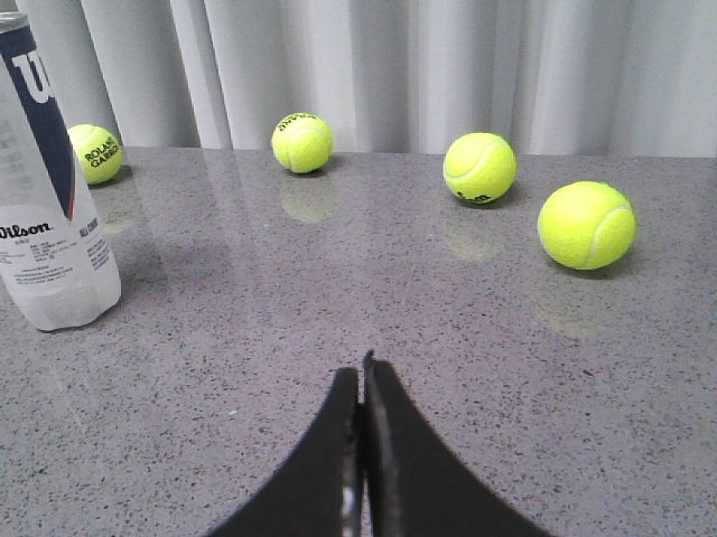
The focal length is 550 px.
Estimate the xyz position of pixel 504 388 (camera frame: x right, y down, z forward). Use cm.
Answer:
(8.9, 7.9, 32.8)

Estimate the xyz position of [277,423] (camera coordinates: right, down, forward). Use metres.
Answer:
(-0.045, 0.096, 0.318)

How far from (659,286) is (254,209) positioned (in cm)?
36.5

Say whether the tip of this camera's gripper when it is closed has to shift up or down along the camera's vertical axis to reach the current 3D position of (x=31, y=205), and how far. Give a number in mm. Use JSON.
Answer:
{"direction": "up", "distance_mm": 64}

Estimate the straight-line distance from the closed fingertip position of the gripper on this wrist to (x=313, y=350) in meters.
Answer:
0.256

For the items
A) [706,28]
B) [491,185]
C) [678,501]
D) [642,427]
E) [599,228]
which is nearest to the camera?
[678,501]

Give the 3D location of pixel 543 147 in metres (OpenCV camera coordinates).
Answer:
(0.218, -0.126, 0.641)

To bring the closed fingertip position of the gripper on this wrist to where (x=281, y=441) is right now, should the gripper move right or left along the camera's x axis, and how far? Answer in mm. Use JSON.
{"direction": "left", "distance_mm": 44}

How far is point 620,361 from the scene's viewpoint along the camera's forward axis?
0.341 meters

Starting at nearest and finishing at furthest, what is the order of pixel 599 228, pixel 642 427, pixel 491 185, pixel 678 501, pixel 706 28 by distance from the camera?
pixel 678 501 < pixel 642 427 < pixel 599 228 < pixel 491 185 < pixel 706 28

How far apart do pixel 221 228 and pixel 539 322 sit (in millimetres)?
304

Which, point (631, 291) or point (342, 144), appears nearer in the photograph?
point (631, 291)

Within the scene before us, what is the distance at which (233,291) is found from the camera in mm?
435

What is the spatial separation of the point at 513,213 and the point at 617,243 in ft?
0.426

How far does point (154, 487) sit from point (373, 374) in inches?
9.11

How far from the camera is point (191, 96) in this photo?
72.1 cm

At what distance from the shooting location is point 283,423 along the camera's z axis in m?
0.317

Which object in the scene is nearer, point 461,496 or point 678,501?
point 461,496

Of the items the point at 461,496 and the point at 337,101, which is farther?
the point at 337,101

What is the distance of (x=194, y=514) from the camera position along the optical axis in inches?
10.73

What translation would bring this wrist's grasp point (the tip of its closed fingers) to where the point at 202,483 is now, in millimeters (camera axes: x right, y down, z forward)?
(-82, 86, 170)

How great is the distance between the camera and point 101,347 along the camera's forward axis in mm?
388

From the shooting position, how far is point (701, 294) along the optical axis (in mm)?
392

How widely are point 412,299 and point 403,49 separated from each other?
0.355m

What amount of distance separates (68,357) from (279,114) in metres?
0.429

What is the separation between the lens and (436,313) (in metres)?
0.393

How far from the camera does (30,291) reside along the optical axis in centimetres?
38.1
